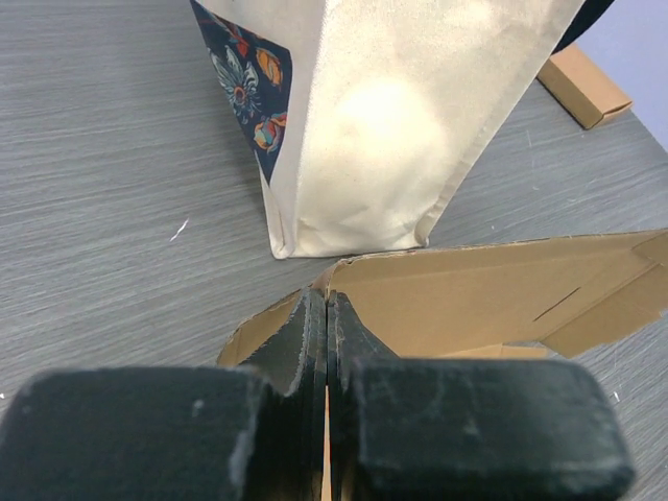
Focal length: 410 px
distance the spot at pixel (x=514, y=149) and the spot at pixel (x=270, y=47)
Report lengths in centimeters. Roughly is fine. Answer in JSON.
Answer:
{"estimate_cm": 35}
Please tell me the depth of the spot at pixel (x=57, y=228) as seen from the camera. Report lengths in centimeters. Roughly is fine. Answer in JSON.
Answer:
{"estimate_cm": 31}
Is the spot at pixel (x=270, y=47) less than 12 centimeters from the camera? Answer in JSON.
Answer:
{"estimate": false}
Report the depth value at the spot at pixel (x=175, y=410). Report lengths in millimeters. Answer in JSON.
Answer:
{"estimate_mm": 32}
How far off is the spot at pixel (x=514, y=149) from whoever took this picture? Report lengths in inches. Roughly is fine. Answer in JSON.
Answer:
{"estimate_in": 20}
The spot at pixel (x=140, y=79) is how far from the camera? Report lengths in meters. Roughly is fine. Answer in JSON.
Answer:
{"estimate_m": 0.39}
